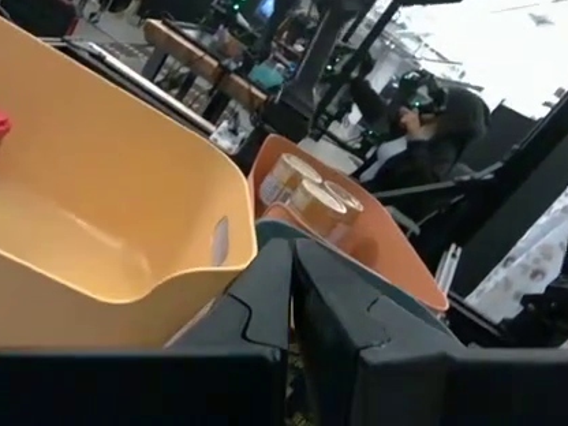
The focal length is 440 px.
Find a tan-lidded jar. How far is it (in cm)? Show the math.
Location: (318, 206)
Opposite edges: (296, 190), (337, 224)
Apparent span = √((337 - 296)² + (224 - 190)²) = 53 px
Real span ≈ 5.9 cm
Distance from the camera = focal length × real span / apparent span = 440 × 5.9 / 53 = 49.0 cm
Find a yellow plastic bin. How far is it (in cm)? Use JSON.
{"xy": [103, 242], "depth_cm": 38.1}
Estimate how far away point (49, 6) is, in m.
3.139
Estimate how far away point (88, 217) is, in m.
0.384
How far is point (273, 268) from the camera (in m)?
0.086
